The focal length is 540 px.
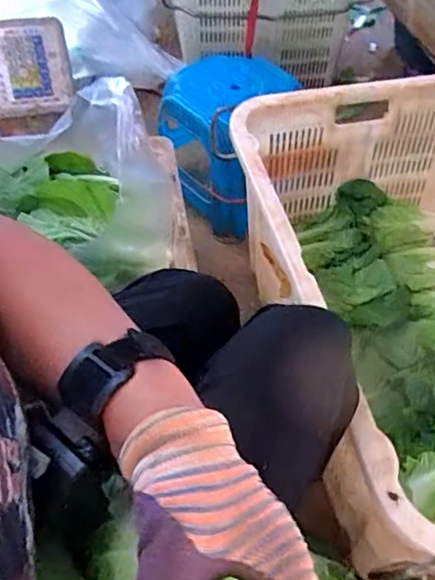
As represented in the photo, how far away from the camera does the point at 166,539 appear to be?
8.76 inches

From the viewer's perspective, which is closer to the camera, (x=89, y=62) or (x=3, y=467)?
(x=3, y=467)

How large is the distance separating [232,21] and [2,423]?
1.175 m

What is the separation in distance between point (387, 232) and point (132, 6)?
3.024ft

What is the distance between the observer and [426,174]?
3.284 feet

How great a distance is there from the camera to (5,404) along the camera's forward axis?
270 millimetres

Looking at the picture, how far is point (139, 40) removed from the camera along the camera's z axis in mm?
1439

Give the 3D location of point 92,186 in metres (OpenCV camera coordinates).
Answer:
(-0.180, -0.150, 0.802)

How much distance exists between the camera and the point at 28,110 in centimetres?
92.5

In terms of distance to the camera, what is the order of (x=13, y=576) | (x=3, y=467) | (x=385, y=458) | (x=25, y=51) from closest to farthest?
(x=13, y=576) → (x=3, y=467) → (x=385, y=458) → (x=25, y=51)

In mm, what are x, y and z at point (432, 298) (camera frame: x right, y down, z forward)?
(387, 16, 940)

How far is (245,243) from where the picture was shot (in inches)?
42.90

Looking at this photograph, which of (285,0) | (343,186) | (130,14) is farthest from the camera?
(130,14)

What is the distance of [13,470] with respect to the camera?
0.822 ft

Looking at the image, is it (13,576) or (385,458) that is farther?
(385,458)

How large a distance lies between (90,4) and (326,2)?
1.949 ft

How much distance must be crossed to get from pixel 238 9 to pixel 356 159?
1.663 feet

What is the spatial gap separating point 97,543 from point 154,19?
1449 mm

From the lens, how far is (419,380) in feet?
2.741

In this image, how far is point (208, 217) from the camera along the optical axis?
1.133 m

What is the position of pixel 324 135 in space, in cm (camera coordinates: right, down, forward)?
(18.0, -25.9, 88.5)

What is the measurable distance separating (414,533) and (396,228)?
0.667 m
